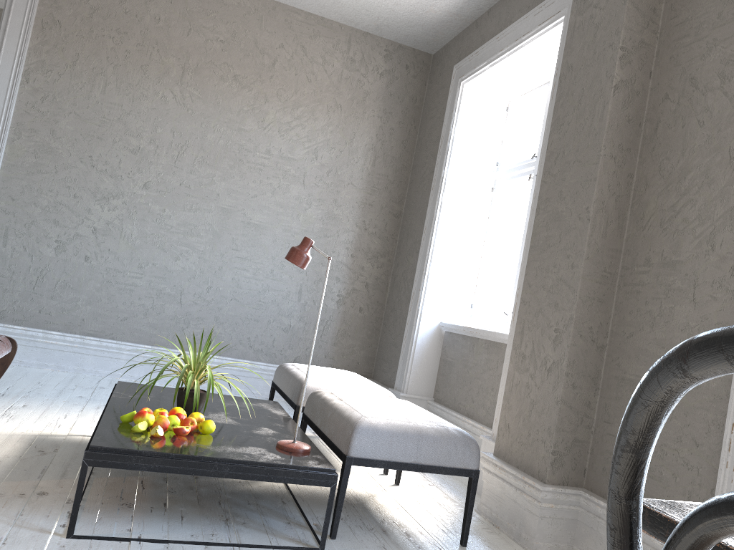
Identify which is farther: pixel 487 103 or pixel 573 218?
pixel 487 103

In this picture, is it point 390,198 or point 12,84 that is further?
point 390,198

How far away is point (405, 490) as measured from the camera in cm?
330

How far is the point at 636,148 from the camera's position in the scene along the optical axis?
288 cm

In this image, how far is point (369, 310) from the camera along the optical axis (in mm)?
5643

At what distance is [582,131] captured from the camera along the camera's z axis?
2985 millimetres

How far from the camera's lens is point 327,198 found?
551 cm

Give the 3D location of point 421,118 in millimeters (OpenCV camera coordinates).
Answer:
(244, -1430, 5798)

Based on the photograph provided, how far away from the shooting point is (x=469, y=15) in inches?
196

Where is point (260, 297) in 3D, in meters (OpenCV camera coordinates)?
(-1.12, 0.19, 5.32)

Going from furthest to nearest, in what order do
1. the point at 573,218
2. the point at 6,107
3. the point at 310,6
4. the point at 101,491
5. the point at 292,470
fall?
the point at 310,6 > the point at 6,107 > the point at 573,218 > the point at 101,491 > the point at 292,470

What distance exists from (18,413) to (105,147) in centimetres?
233

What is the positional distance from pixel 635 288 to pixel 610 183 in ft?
1.58

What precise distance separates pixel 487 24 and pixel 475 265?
1.83 meters

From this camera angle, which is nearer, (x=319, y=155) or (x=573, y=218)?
(x=573, y=218)

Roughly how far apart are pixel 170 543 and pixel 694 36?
9.31 ft

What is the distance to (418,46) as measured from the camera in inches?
226

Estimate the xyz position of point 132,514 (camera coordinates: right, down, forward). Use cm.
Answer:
(-95, 87, 230)

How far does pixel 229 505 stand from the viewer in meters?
2.57

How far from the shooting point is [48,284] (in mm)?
4784

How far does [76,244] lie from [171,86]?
1450mm

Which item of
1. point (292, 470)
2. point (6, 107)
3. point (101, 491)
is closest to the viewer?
point (292, 470)

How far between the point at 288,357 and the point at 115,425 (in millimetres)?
3067
